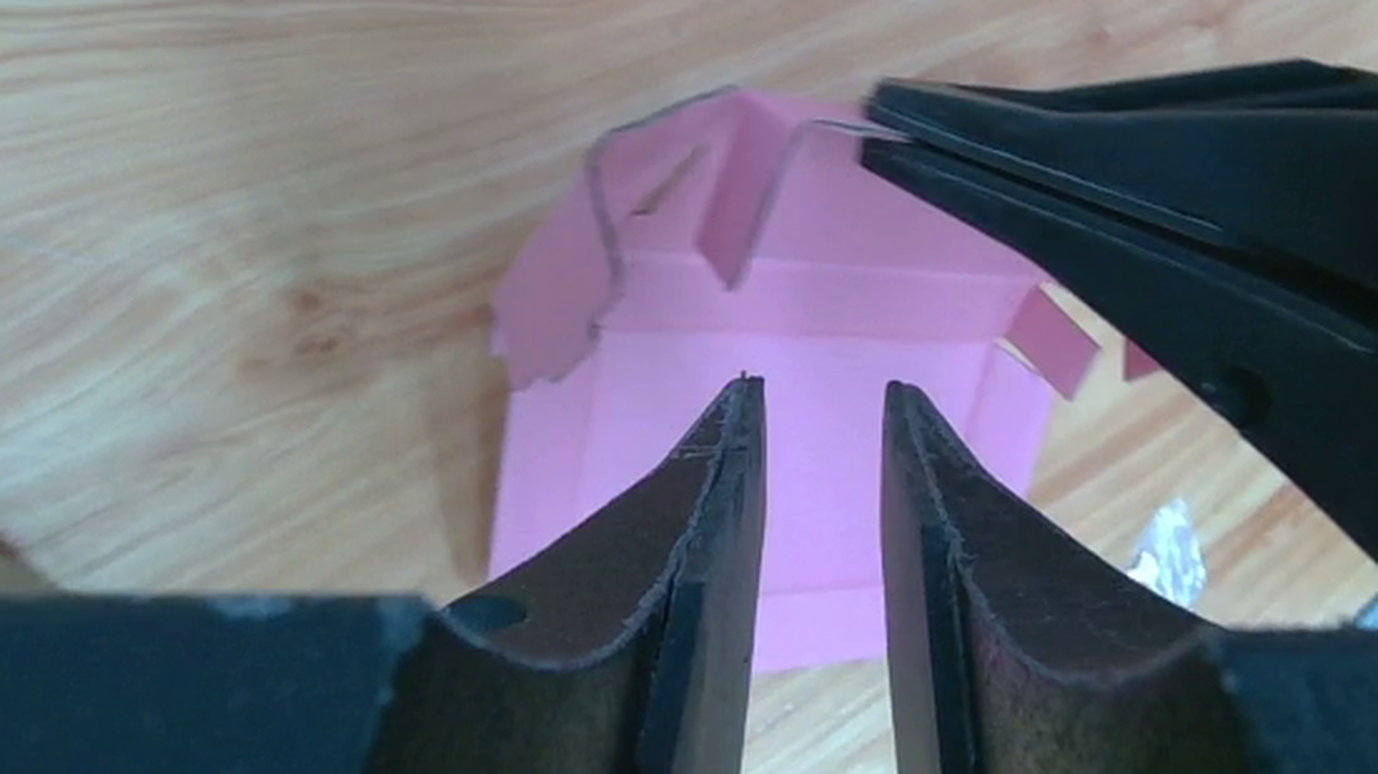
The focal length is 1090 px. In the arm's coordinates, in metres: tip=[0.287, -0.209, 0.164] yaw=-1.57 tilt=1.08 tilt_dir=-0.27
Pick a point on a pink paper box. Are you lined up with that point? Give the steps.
Pink paper box: pixel (727, 256)
Spot straight below the gripper: (560, 406)
Offset right in the image ≈ -0.001 m
Offset up in the image ≈ 0.025 m
Image right, in the arm's axes = (cos(yaw), sin(yaw)) = (cos(-1.57), sin(-1.57)) = (0.001, -1.000)
Image up, in the arm's axes = (-sin(yaw), cos(yaw)) = (1.000, 0.001)
Move = offset right * image right + offset up * image up = -0.001 * (0.001, -1.000) + 0.025 * (1.000, 0.001) = (0.025, 0.001) m
Target = tip + move = (0.287, -0.209) + (0.025, 0.001) = (0.312, -0.208) m
Length of the move = sqrt(0.025^2 + 0.001^2) = 0.025 m
Lined up (within 0.02 m)? 0.025 >= 0.02, so no
